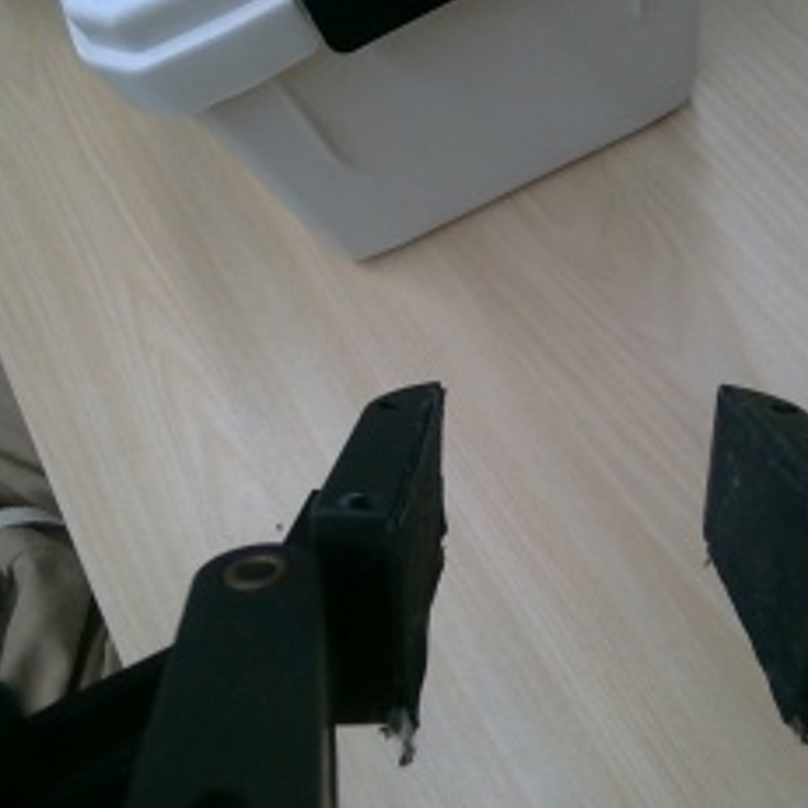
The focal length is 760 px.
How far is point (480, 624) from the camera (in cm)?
25.7
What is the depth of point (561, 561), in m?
0.258
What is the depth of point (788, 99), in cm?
29.1
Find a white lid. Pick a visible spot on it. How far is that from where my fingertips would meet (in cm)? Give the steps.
Where the fingertips would meet: at (562, 432), depth ≈ 11.2 cm
White lid: at (187, 33), depth ≈ 17.9 cm
Forward = object depth − fingertip depth = 17.9 − 11.2 = 6.7 cm
Right of the fingertips ≈ -8.3 cm
Down from the fingertips ≈ -9.0 cm
Distance = √(forward² + right² + down²) = √(6.7² + (-8.3)² + (-9.0)²) = 14.0 cm
